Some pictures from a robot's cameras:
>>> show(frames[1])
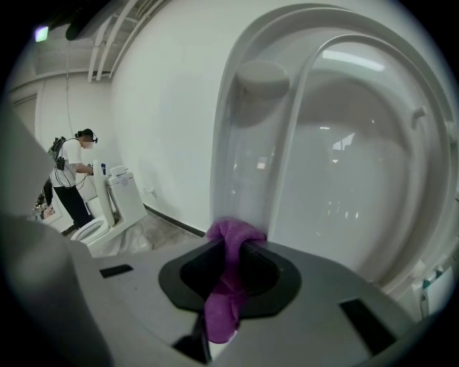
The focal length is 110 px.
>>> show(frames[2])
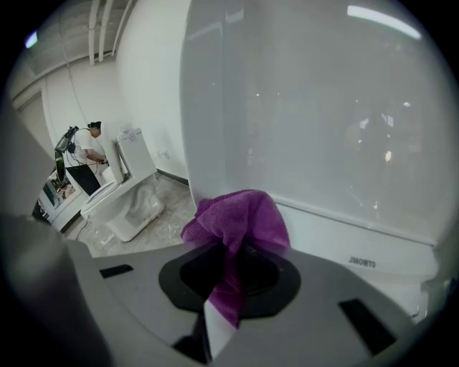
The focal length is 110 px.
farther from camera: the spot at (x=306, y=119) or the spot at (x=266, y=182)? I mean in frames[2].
Depth comparison of the spot at (x=306, y=119) and the spot at (x=266, y=182): the farther is the spot at (x=266, y=182).

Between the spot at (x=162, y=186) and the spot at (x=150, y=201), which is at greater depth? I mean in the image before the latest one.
Of the spot at (x=162, y=186) and the spot at (x=150, y=201), the camera is farther from the spot at (x=150, y=201).

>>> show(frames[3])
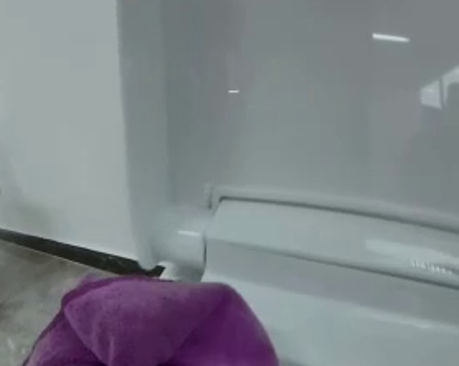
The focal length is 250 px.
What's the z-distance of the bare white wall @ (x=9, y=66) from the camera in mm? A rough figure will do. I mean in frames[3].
The bare white wall @ (x=9, y=66) is at a depth of 611 mm.

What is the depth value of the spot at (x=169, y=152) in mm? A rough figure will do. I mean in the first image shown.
The camera is separated from the spot at (x=169, y=152) by 740 mm.

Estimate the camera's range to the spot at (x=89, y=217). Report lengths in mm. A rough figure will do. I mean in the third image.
Measured from the camera, the spot at (x=89, y=217) is 774 mm away.

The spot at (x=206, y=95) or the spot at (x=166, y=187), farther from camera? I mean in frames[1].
Depth comparison of the spot at (x=206, y=95) and the spot at (x=166, y=187): the farther is the spot at (x=166, y=187).

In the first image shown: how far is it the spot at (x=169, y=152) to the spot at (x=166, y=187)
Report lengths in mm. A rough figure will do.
Straight-line distance, the spot at (x=169, y=152) to the spot at (x=166, y=187): 358 mm.

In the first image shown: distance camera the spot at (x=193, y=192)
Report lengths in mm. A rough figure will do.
The spot at (x=193, y=192) has a depth from the camera of 763 mm.

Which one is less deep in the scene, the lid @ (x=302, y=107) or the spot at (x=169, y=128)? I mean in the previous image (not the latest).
Of the spot at (x=169, y=128) and the lid @ (x=302, y=107), the one nearer the lens is the lid @ (x=302, y=107).

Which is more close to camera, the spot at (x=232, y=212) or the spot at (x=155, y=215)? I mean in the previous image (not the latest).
Of the spot at (x=232, y=212) and the spot at (x=155, y=215), the lower depth value goes to the spot at (x=232, y=212).

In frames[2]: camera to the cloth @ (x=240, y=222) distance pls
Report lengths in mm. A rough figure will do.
The distance between the lens and the cloth @ (x=240, y=222) is 98 mm.

